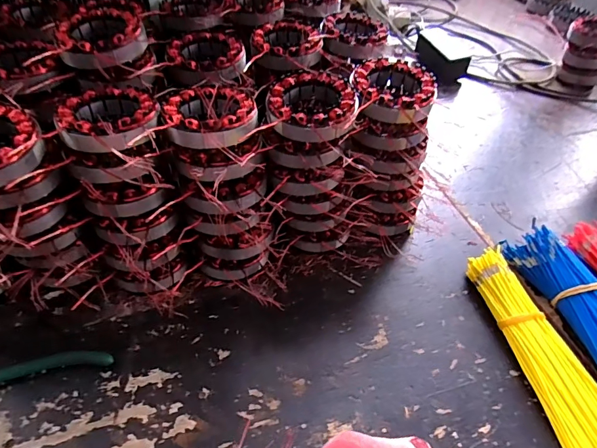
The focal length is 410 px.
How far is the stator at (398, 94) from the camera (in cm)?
42.7
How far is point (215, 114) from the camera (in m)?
0.372
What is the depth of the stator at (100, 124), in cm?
37.4
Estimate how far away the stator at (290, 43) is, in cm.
50.8
